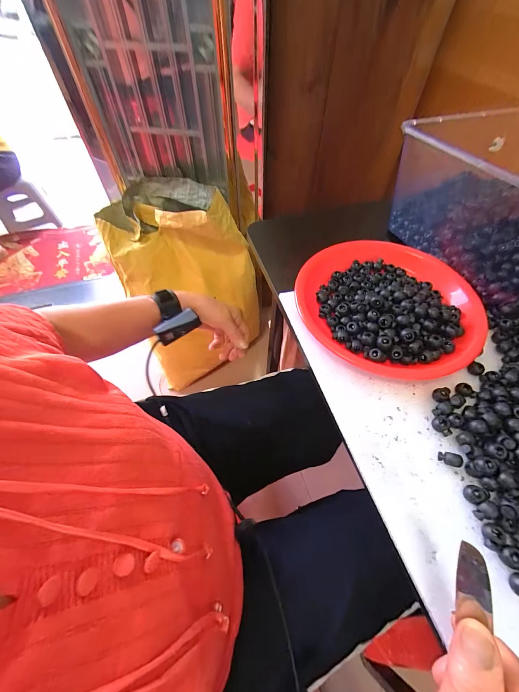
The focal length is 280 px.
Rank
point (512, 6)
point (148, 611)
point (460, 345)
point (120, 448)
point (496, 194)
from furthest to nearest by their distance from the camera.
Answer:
point (512, 6) > point (496, 194) > point (460, 345) > point (120, 448) > point (148, 611)

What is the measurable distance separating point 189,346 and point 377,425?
2.622ft

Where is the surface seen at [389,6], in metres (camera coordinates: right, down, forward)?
(0.288, -0.755, 0.623)

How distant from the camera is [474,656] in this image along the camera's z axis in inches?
5.88

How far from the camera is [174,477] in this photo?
249 millimetres

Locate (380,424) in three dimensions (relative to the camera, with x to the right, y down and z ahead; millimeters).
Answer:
(126, 82, 291)

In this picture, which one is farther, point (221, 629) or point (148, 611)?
point (221, 629)

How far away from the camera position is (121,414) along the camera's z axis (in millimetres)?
245

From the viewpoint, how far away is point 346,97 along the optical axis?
2.696 ft

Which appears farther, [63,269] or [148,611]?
[63,269]

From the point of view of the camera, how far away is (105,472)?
20.4 centimetres

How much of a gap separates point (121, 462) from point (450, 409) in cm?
31.2

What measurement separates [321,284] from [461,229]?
0.673 ft

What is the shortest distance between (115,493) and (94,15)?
0.868 metres

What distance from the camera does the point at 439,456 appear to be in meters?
0.269

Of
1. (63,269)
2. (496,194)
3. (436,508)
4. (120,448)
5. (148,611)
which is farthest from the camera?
(63,269)

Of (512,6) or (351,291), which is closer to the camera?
(351,291)

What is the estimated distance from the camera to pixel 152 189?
0.830 meters

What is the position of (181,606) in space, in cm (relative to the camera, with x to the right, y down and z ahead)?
(-5.5, 18.4, 19.7)

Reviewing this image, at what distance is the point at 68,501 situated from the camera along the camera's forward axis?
18.0 cm

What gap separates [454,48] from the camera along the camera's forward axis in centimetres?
80.3

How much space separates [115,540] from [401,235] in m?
0.534

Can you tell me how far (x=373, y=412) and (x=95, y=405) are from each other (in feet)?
0.879
